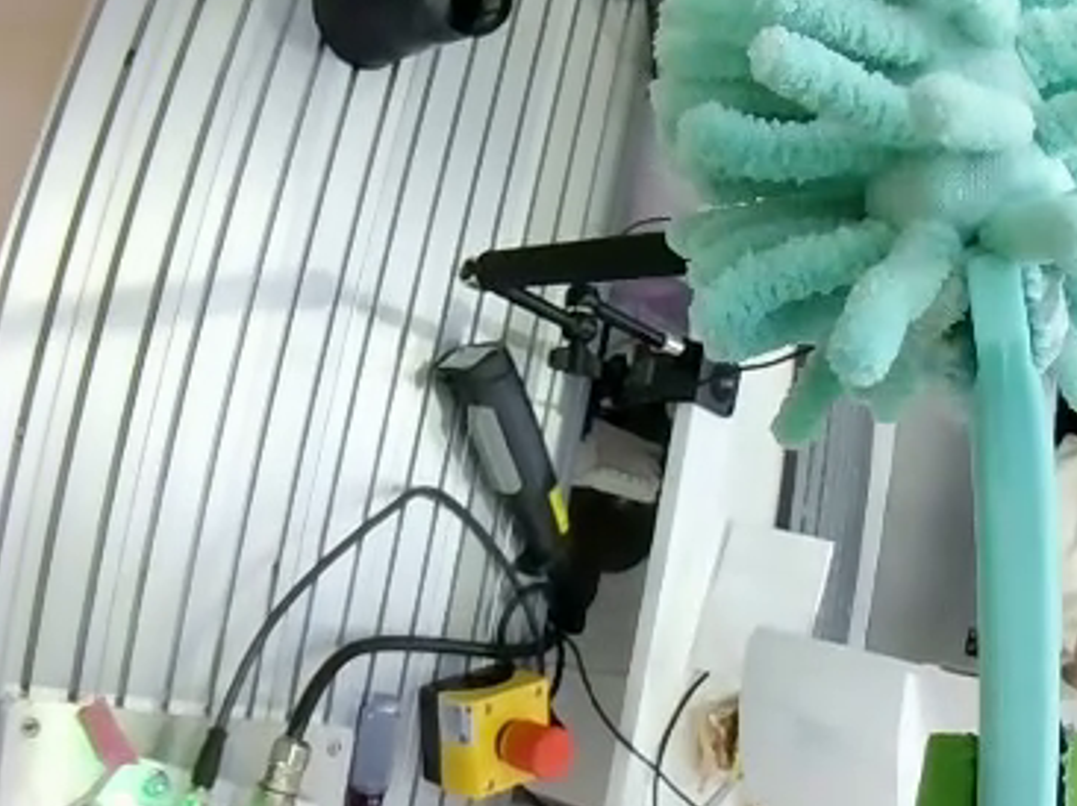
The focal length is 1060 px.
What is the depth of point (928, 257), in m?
0.124
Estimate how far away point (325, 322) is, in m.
0.592
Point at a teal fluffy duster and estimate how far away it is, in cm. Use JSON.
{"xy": [934, 54], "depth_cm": 12.1}
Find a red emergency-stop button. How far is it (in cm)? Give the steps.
Position in the image: (534, 745)
Edges: (498, 750), (572, 750)
Apparent size = 572 - 498 = 74 px
Real size: about 4.9 cm
Distance = focal length * real size / apparent size = 1060 * 4.9 / 74 = 70.2 cm
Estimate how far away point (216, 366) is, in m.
0.536
